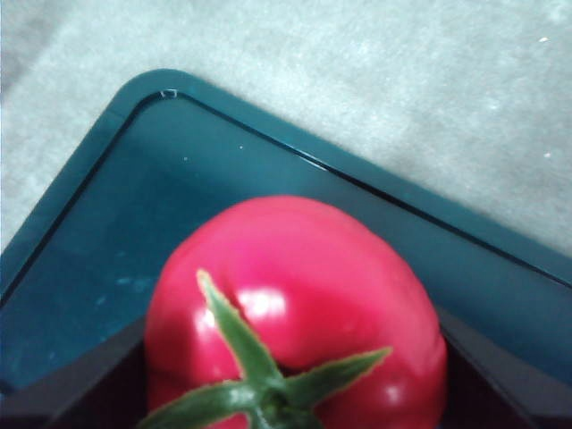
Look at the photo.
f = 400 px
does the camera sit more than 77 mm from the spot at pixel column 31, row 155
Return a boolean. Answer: true
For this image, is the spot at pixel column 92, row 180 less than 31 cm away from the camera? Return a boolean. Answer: true
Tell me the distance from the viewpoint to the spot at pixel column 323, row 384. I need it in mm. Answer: 81 mm
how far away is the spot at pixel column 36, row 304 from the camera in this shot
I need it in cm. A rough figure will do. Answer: 17 cm
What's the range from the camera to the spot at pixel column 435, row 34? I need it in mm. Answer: 196 mm
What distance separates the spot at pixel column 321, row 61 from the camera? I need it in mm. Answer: 195 mm
